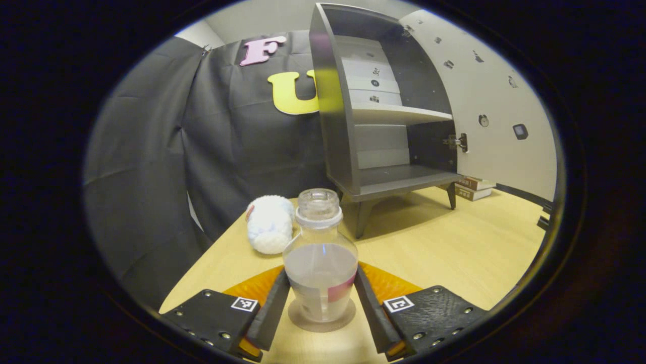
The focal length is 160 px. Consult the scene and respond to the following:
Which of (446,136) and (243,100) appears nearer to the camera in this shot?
(446,136)

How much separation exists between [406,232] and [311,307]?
1.133ft

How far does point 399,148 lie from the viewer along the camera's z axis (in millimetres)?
618

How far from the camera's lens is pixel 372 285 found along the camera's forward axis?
9.3 cm

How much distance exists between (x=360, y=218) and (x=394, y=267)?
0.536ft

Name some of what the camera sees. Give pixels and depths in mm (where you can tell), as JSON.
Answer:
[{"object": "clear bottle", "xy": [319, 252]}, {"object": "round grey coaster", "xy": [321, 327]}, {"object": "white fluffy ball", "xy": [270, 225], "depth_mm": 341}, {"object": "dark cabinet", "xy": [335, 126], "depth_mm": 373}]

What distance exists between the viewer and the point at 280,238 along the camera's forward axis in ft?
1.103

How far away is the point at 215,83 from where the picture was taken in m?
0.580

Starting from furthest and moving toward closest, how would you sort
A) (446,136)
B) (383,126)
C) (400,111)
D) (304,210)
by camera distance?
(383,126) → (446,136) → (400,111) → (304,210)

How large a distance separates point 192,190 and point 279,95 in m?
0.744

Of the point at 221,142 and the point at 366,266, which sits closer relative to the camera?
the point at 366,266

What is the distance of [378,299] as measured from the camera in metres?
0.074

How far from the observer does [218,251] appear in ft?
1.186

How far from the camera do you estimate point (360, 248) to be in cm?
35.0

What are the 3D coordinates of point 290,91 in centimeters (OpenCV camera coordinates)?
(-15.5, -53.3, 67.1)

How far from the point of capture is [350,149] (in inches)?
12.10

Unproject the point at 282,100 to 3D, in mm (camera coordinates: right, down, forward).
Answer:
(-195, -476, 676)

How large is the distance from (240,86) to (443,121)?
935 millimetres
